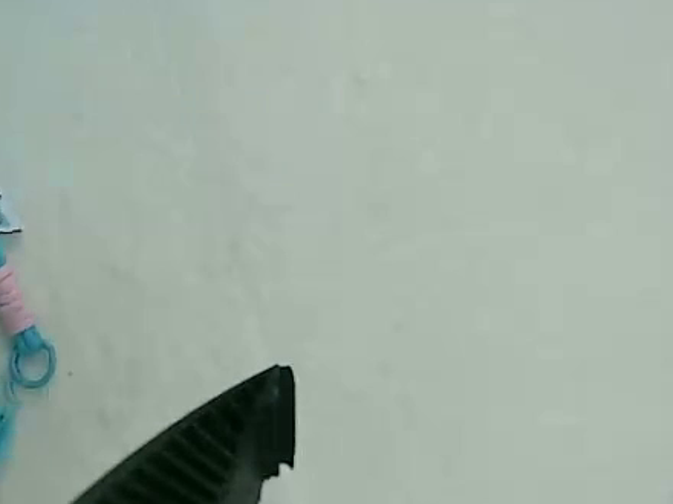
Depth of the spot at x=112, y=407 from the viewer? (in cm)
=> 31.1 centimetres
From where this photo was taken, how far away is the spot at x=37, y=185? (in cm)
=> 33.1 centimetres
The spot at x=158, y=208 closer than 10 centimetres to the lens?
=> no
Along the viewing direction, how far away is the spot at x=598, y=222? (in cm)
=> 36.1 centimetres
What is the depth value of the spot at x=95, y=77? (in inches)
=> 13.7 inches
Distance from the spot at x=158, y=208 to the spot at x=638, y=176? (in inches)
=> 9.7 inches
